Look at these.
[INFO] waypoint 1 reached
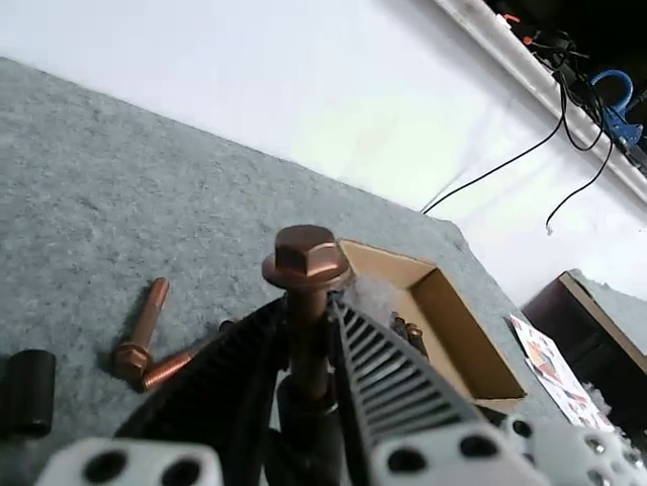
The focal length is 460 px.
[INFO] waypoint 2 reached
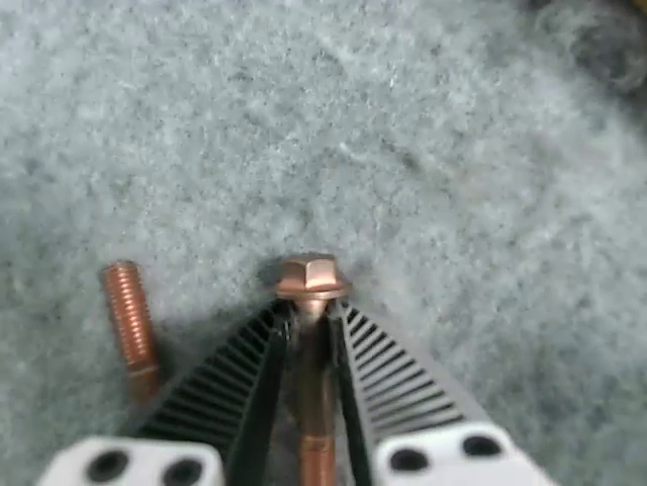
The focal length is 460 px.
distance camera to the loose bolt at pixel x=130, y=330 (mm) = 113
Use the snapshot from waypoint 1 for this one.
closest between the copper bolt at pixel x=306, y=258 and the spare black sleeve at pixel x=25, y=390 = copper bolt
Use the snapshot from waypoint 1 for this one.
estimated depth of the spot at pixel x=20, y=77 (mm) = 370
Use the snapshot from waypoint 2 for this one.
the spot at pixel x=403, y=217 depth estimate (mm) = 105
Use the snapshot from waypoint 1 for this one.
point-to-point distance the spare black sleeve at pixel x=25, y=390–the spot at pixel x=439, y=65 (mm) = 561
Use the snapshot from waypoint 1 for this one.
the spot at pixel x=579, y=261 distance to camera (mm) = 1149
